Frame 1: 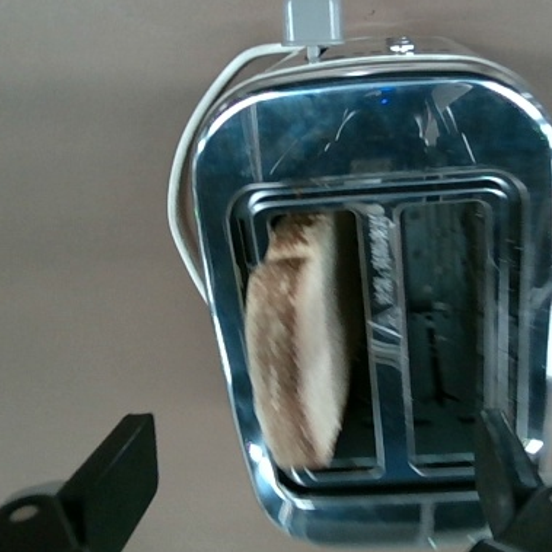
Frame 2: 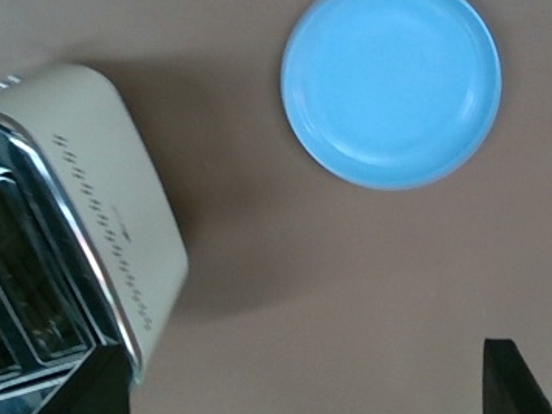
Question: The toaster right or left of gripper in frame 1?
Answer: right

